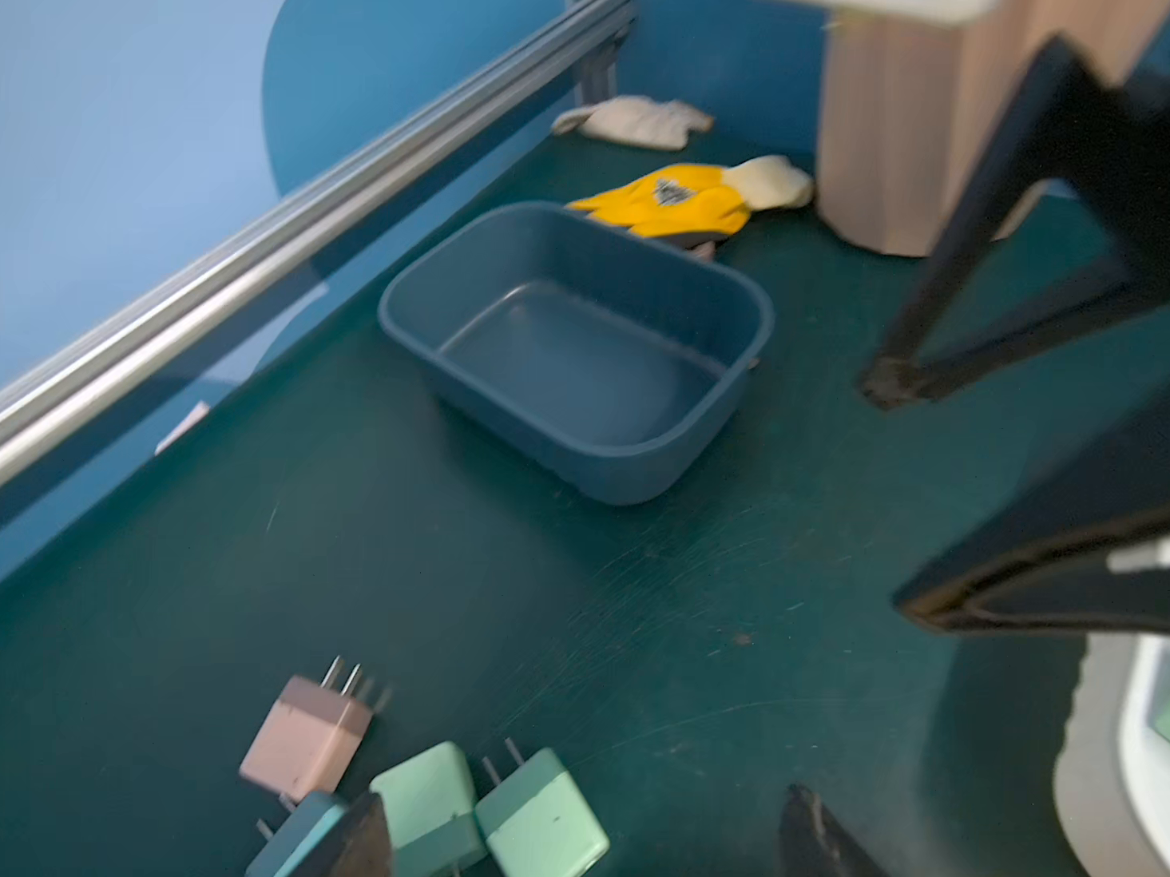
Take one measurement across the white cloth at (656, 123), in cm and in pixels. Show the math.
True size ≈ 14.7 cm
Edges: (566, 111), (708, 130)
Apparent size = √((708 - 566)² + (130 - 111)²) = 143 px
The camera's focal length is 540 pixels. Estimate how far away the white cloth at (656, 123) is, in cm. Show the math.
Distance = focal length × true size / apparent size = 540 × 14.7 / 143 = 55.5 cm
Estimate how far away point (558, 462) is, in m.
0.30
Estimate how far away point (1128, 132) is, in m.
0.10
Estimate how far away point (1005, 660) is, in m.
0.25
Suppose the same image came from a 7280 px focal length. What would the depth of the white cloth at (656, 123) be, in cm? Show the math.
Distance = focal length × true size / apparent size = 7280 × 14.7 / 143 = 748.4 cm
